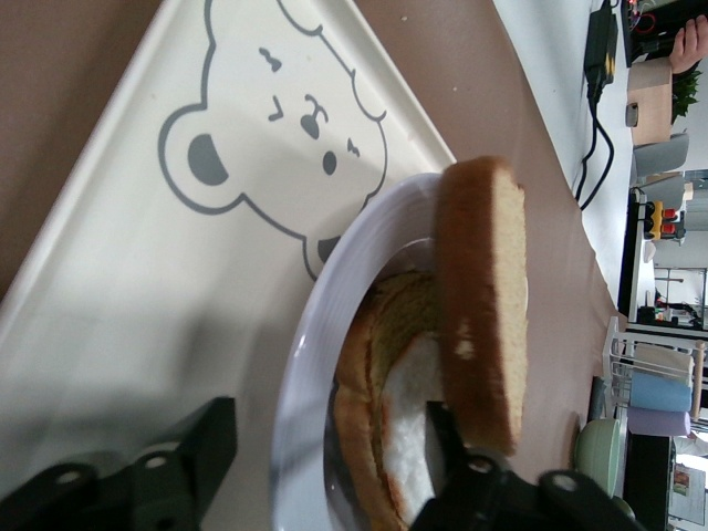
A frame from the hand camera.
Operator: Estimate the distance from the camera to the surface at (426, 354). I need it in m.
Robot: ~0.20m
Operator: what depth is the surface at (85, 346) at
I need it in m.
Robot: ~0.12m
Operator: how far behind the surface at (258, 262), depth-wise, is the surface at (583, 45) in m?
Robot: ~0.50m
